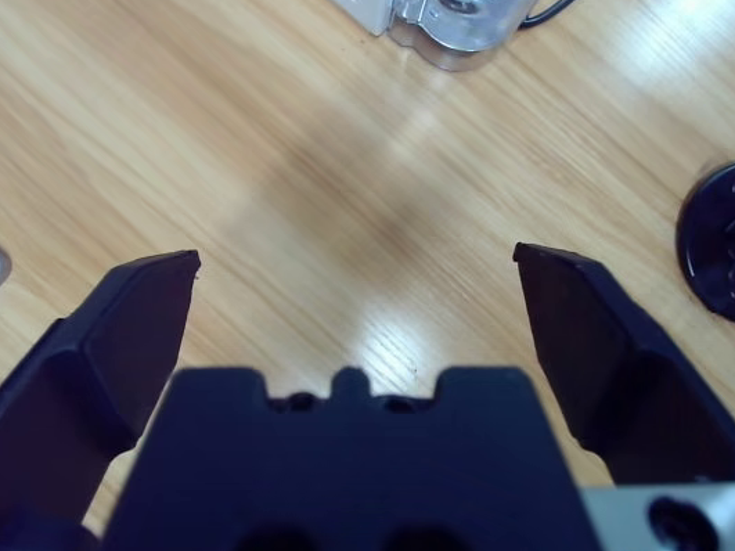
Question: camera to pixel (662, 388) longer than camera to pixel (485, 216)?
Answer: No.

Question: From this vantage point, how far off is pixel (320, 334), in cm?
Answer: 27.1

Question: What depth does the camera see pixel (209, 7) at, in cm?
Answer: 27.1

